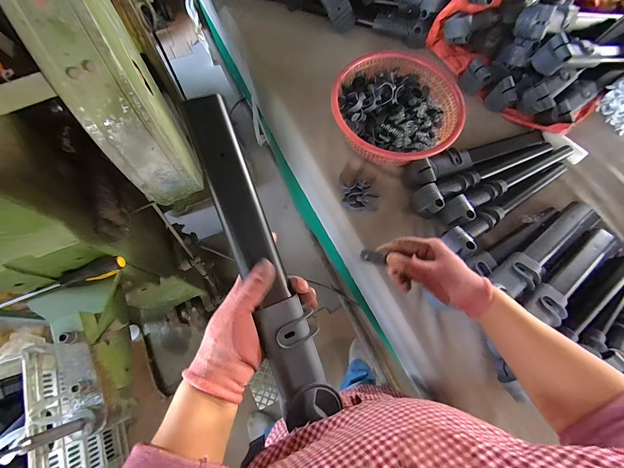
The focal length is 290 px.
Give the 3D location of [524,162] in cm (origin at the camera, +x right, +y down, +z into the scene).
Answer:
(56.5, -19.0, 77.0)

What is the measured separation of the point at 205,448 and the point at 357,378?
95.3 centimetres

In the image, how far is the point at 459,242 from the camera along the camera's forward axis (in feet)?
1.938

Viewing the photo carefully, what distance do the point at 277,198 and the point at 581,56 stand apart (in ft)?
3.718

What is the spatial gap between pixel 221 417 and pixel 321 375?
113 mm

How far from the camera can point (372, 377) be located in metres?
1.132

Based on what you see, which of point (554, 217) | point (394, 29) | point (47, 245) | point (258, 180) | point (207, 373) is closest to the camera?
point (207, 373)

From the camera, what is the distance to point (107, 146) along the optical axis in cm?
36.1

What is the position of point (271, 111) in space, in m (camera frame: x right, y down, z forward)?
(-0.119, -0.361, 0.850)

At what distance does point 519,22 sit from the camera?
2.357ft

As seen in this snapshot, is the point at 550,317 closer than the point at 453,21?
Yes

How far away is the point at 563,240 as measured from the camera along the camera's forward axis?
61.9cm

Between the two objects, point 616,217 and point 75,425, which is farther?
point 616,217

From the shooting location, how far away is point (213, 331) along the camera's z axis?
10.95 inches

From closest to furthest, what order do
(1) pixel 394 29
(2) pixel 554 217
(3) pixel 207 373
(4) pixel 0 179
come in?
(3) pixel 207 373, (4) pixel 0 179, (2) pixel 554 217, (1) pixel 394 29

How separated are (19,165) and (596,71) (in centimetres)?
123.4

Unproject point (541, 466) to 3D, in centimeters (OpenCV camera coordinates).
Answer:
(13.8, 14.0, 17.4)

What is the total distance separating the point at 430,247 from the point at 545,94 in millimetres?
650

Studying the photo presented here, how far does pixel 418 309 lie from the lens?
1.932ft

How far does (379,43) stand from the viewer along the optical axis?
86.7cm

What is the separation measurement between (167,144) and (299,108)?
43.6 cm

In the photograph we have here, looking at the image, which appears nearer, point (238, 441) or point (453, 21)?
point (453, 21)

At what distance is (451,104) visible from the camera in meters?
0.701
